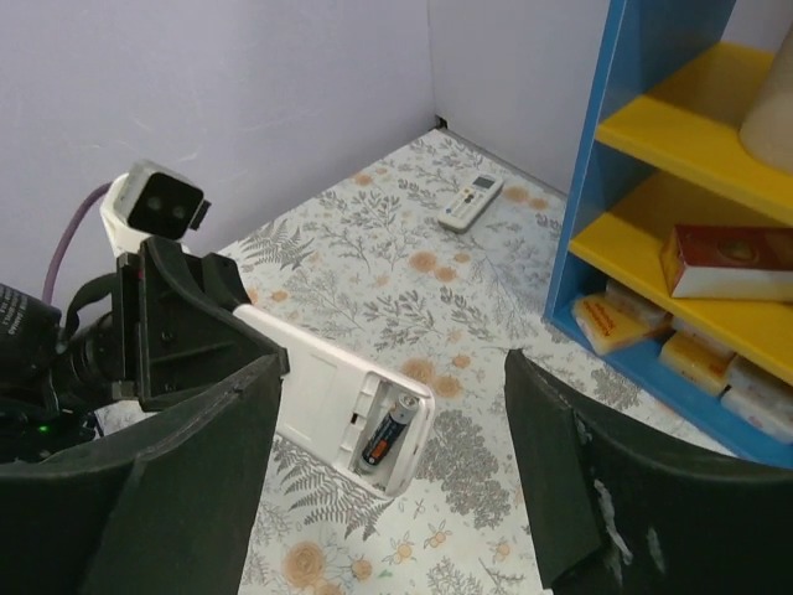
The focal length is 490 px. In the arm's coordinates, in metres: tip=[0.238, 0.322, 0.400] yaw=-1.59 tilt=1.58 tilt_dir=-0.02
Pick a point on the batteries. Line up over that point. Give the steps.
Batteries: pixel (382, 431)
Going straight down, the gripper lands at: (415, 471)
Gap right in the picture ≈ -0.013 m
Gap up in the picture ≈ 0.015 m
Picture right, in the arm's axes = (cos(yaw), sin(yaw)) = (cos(-1.59), sin(-1.59)) = (-0.019, -1.000)
Picture up, in the arm's axes = (-sin(yaw), cos(yaw)) = (1.000, -0.019)
Move = gap right × picture right + gap up × picture up = -0.013 × (-0.019, -1.000) + 0.015 × (1.000, -0.019) = (0.015, 0.013) m
Target = tip + move = (0.238, 0.322) + (0.015, 0.013) = (0.253, 0.335) m
Distance to move = √(0.015² + 0.013²) = 0.01985 m
Lined up already (within 0.02 m)? 0.01985 < 0.02, so yes
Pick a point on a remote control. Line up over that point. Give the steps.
Remote control: pixel (325, 394)
Going straight down, the gripper lands at: (415, 471)
Gap right in the picture ≈ -0.042 m
Gap up in the picture ≈ 0.036 m
Picture right, in the arm's axes = (cos(yaw), sin(yaw)) = (cos(-1.59), sin(-1.59)) = (-0.019, -1.000)
Picture up, in the arm's axes = (-sin(yaw), cos(yaw)) = (1.000, -0.019)
Move = gap right × picture right + gap up × picture up = -0.042 × (-0.019, -1.000) + 0.036 × (1.000, -0.019) = (0.037, 0.041) m
Target = tip + move = (0.238, 0.322) + (0.037, 0.041) = (0.275, 0.363) m
Distance to move = √(0.037² + 0.041²) = 0.055 m
Lined up already (within 0.02 m)? 0.055 ≥ 0.02, so no
